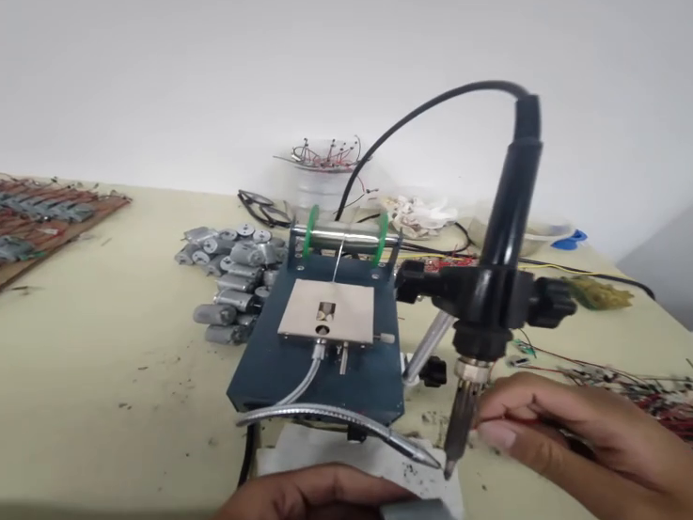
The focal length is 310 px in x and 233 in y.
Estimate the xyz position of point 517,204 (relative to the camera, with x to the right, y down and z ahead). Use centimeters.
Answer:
(7.0, -3.0, 13.1)

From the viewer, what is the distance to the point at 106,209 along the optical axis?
0.452 m

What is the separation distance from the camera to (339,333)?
20.7 centimetres

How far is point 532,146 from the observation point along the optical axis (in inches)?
5.23

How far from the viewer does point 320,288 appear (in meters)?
0.242

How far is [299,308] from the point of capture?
22.3 cm

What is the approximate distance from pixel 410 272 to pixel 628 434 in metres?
0.134

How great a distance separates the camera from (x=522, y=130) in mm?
135

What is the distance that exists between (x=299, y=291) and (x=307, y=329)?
4.2 centimetres

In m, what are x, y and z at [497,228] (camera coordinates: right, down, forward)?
(0.063, -0.017, 0.132)

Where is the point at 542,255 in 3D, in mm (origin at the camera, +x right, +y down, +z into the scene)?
(296, -9, 481)

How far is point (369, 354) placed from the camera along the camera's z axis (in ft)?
0.714

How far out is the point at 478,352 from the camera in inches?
4.98

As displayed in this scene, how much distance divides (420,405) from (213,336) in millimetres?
195

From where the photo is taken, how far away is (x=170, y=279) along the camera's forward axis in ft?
1.172

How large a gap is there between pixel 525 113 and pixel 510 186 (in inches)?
1.75
